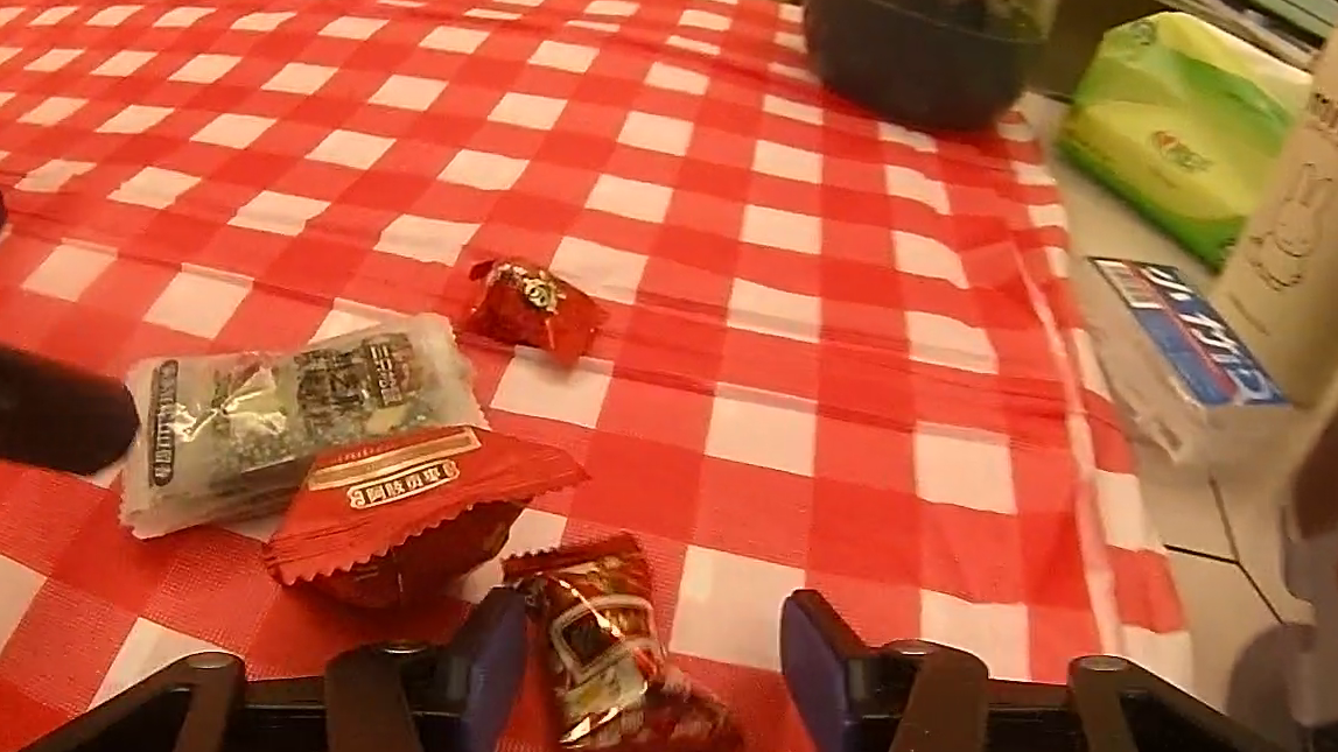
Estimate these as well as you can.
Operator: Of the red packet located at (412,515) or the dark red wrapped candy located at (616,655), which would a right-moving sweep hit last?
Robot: the dark red wrapped candy
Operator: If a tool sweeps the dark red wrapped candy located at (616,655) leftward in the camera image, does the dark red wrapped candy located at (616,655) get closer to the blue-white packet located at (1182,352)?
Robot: no
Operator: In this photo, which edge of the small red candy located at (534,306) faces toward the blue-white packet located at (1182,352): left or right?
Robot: right
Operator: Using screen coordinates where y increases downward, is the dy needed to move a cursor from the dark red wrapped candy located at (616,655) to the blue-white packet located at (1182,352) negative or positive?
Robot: negative
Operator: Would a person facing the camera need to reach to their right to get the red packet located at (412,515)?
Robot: yes
